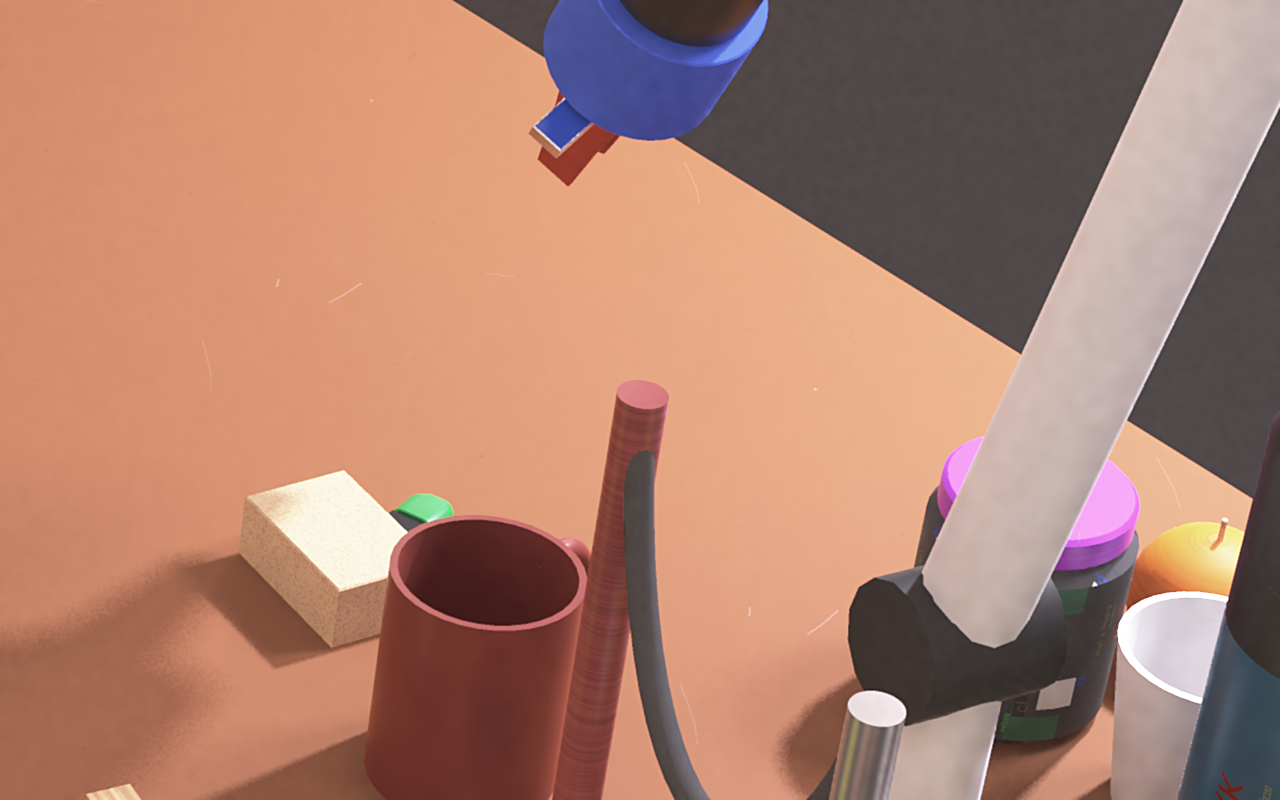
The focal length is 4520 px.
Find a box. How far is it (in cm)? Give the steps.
Location: (323, 553)
Endpoints: (281, 595), (376, 503)
Span in pixels = √((376 − 281)² + (595 − 503)²) = 132 px
Real span ≈ 5.5 cm
Depth = focal length × real span / span in pixels = 4520 × 5.5 / 132 = 188.3 cm
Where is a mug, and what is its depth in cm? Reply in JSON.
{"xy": [469, 677], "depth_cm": 168.5}
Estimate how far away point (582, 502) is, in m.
1.921
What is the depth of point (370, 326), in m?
2.016
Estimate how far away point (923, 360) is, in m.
2.056
